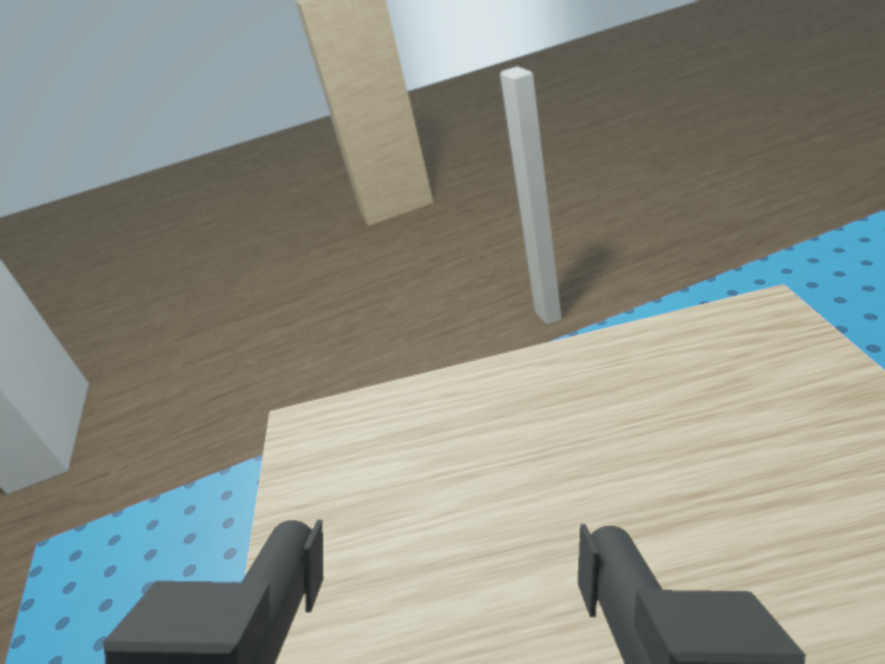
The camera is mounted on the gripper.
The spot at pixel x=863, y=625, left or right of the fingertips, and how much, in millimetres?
Right: 116 millimetres
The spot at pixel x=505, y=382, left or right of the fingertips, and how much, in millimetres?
Right: 26 millimetres
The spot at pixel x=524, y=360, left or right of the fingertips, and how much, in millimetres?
Right: 36 millimetres
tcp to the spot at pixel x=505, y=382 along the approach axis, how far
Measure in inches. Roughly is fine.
Roughly 5 inches
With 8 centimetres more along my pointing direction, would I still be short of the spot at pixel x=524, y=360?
Yes
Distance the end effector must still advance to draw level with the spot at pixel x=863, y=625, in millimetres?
Roughly 12 millimetres
